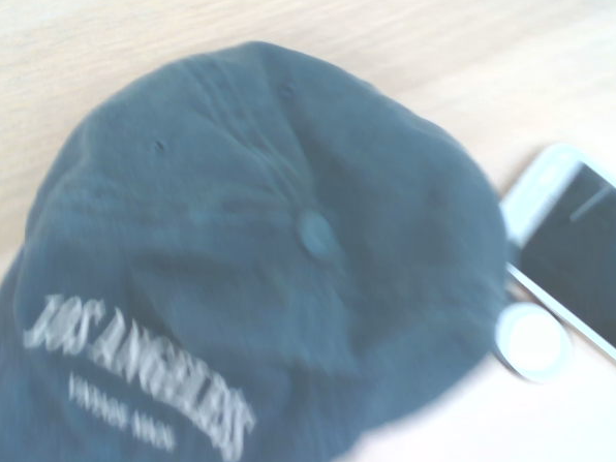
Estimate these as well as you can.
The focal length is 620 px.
What depth does the camera see the small white disc at? (Use 'missing' if it's out of view.)
30.6 cm
From where the camera sits, does the spot at pixel (x=358, y=108) lie nearer than the spot at pixel (x=210, y=13)?
yes
